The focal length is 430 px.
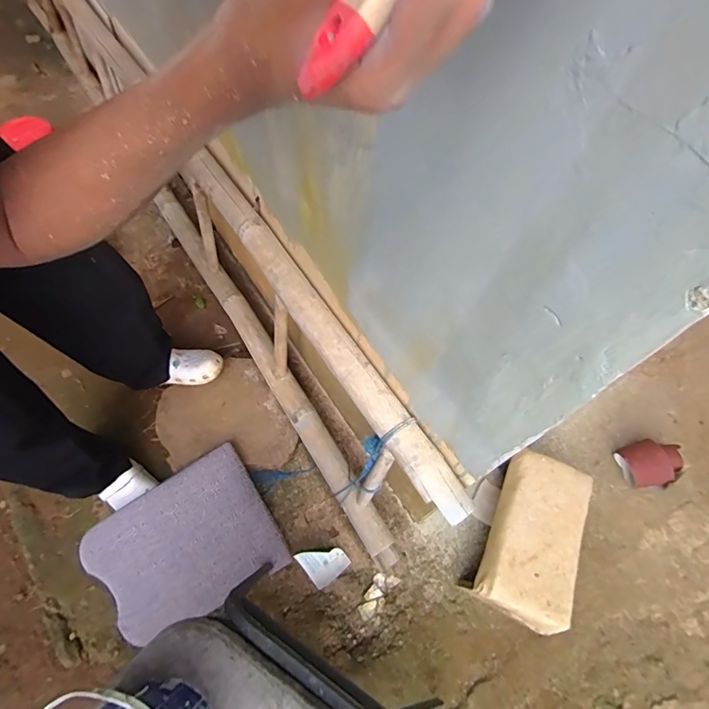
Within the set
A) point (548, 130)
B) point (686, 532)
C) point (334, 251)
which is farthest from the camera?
point (686, 532)

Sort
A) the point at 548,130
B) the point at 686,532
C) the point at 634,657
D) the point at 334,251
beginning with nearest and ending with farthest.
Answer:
the point at 548,130 < the point at 334,251 < the point at 634,657 < the point at 686,532

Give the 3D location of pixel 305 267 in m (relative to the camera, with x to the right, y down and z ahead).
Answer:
(-0.098, -0.175, 0.861)

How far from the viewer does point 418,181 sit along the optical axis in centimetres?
42.9

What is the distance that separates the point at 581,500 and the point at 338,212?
802 millimetres

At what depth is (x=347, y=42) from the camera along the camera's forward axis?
6.77 inches

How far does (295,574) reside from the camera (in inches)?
41.15

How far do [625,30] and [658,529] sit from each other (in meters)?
1.228

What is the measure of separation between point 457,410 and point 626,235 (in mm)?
357

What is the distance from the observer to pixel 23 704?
2.969 ft

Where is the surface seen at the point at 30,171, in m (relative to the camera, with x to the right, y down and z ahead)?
(-0.216, -0.122, 0.287)

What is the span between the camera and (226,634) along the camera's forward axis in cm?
61.4

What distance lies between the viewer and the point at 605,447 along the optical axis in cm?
117.4

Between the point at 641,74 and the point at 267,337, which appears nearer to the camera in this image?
the point at 641,74

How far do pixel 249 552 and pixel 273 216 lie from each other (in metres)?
0.762

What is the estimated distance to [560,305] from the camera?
0.358m

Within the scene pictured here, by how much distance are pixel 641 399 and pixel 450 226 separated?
44.70 inches

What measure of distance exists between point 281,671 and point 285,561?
44.3cm

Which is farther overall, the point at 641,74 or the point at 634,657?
the point at 634,657

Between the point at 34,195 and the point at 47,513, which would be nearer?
the point at 34,195

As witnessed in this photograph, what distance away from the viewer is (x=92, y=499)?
107.3 cm

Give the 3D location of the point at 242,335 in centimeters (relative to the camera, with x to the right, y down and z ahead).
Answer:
(-31.3, -5.3, 120.2)

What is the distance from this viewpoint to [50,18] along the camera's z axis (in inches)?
74.34
